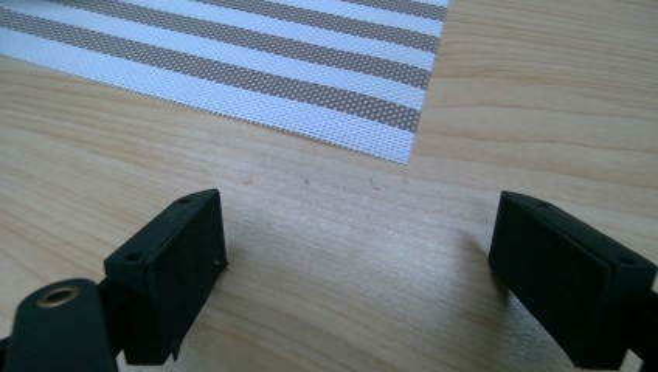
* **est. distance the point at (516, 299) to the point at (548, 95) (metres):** 0.086
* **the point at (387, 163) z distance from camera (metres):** 0.118
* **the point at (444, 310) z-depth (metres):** 0.095
